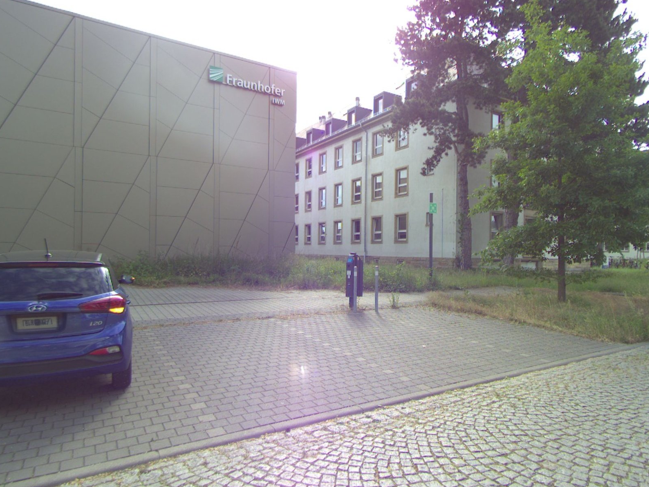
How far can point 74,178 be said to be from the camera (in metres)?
15.5

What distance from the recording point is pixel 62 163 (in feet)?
50.0

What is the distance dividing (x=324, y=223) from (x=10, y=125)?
2856 cm

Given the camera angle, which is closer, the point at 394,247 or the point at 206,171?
the point at 206,171

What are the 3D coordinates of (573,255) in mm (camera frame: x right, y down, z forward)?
(6526, 310, 10719)

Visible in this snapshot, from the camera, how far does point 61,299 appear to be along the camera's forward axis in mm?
3881

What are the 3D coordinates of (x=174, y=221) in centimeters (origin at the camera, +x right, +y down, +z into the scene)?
(-656, -92, 1745)

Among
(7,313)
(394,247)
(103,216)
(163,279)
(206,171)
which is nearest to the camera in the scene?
(7,313)

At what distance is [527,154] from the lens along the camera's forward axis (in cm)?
1085

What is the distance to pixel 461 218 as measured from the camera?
22816 mm

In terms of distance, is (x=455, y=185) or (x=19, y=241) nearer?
(x=19, y=241)

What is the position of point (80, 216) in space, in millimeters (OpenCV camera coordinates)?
(-9575, -1029, 15587)

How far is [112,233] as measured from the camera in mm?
16149

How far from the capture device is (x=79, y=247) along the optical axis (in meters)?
15.6

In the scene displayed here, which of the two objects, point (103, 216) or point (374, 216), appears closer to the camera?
point (103, 216)

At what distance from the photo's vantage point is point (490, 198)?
1181 centimetres

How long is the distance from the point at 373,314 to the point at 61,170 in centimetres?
1339

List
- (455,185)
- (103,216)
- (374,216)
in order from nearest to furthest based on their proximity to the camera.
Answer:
(103,216) → (455,185) → (374,216)

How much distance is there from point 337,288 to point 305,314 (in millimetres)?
4586

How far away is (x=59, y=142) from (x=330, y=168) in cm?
2684

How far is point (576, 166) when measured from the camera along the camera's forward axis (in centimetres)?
1082

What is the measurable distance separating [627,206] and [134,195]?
1715 cm

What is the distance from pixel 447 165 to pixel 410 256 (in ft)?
22.4
